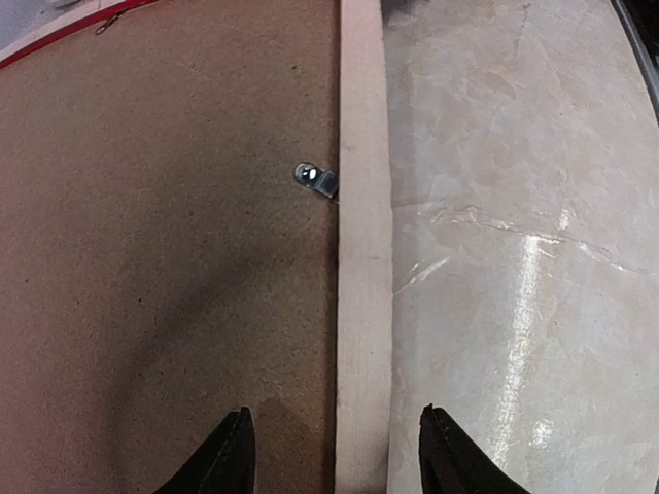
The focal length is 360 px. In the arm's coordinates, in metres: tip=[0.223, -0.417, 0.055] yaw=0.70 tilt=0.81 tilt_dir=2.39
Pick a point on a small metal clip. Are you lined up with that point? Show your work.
Small metal clip: at (321, 180)
Spot straight below the gripper: (345, 415)
Error right in the image ≈ -0.008 m
Error up in the image ≈ 0.101 m
Image right, in the arm's axes = (cos(yaw), sin(yaw)) = (cos(0.70), sin(0.70)) = (0.765, 0.644)
Image up, in the arm's axes = (-sin(yaw), cos(yaw)) = (-0.644, 0.765)
Move = error right × image right + error up × image up = -0.008 × (0.765, 0.644) + 0.101 × (-0.644, 0.765) = (-0.071, 0.072) m
Goal = tip + move = (0.223, -0.417) + (-0.071, 0.072) = (0.152, -0.345) m
Length of the move = √((-0.071)² + 0.072²) = 0.101 m
Lined up (within 0.02 m)? 0.101 ≥ 0.02, so no
